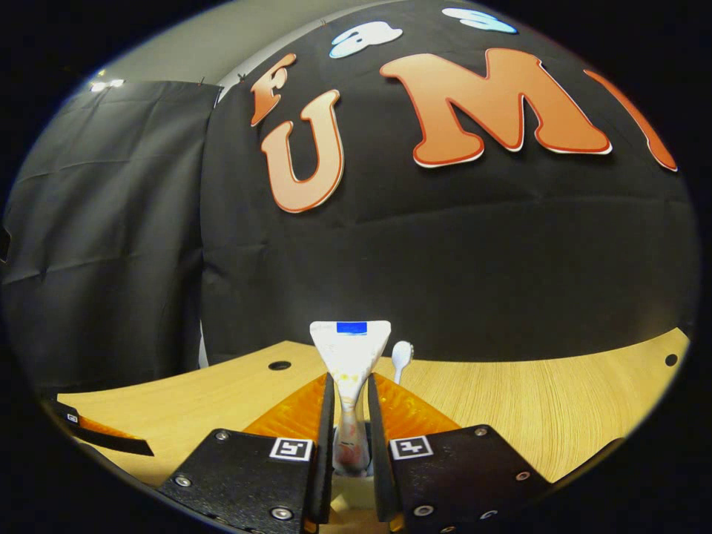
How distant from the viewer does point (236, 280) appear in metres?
0.660

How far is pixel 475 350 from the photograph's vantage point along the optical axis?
1.107 feet

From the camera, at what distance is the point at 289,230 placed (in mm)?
547

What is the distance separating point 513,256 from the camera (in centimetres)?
28.8

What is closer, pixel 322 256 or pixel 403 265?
pixel 403 265

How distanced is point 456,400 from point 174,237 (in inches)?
34.62

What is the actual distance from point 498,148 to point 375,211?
24.6 cm

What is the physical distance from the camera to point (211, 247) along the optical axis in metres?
0.684

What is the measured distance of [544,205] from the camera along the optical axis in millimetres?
245

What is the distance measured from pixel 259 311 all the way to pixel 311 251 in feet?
0.990

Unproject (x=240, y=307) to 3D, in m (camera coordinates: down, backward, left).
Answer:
(0.139, -0.663, 0.354)

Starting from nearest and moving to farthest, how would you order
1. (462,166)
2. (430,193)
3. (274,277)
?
(462,166), (430,193), (274,277)

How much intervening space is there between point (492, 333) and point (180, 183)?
1021 mm

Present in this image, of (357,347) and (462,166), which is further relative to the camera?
(462,166)

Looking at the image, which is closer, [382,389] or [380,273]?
[382,389]

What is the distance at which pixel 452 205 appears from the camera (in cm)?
33.1

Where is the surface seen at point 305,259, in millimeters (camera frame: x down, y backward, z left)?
(-18, -530, 114)

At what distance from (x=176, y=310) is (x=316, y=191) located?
1.996 feet

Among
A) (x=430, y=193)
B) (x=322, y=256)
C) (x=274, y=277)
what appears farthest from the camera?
(x=274, y=277)

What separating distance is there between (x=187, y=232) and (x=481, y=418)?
3.026 feet

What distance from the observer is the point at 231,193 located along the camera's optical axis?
672 millimetres

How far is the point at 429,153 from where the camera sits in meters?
0.330

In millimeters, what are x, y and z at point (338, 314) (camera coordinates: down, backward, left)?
(114, -494, 36)
